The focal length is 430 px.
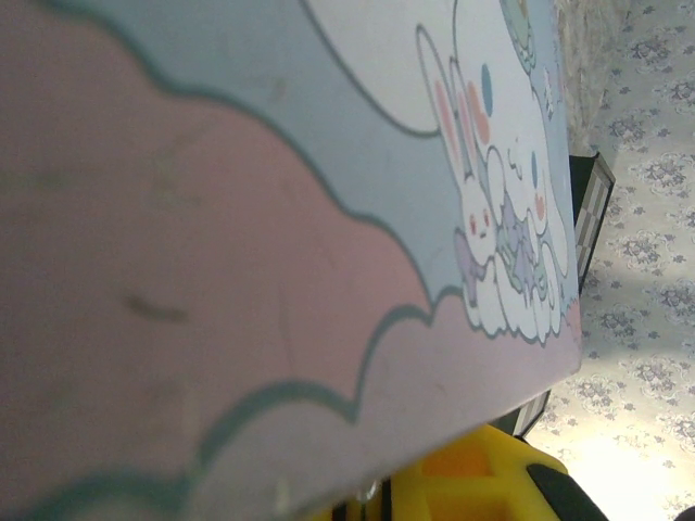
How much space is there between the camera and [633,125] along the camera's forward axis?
25.09 inches

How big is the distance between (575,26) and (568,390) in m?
0.53

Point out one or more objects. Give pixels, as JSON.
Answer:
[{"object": "tin", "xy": [273, 272]}]

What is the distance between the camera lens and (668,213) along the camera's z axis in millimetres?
611

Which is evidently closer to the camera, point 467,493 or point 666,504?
point 467,493

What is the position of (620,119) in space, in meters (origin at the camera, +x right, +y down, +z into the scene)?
(0.411, -0.217, 0.646)

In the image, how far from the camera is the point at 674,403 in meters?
0.60

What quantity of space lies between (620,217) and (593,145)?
0.397 ft

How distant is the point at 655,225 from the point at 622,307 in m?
0.13

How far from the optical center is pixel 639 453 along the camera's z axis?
2.030ft

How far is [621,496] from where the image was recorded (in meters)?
0.63

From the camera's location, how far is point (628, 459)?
0.63 m

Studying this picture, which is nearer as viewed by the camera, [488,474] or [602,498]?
[488,474]

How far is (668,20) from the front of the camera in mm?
613

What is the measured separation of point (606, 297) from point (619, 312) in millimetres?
27

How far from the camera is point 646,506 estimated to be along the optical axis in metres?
0.61

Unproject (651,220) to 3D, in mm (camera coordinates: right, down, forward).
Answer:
(440, -60, 623)

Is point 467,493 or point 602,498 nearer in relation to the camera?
point 467,493
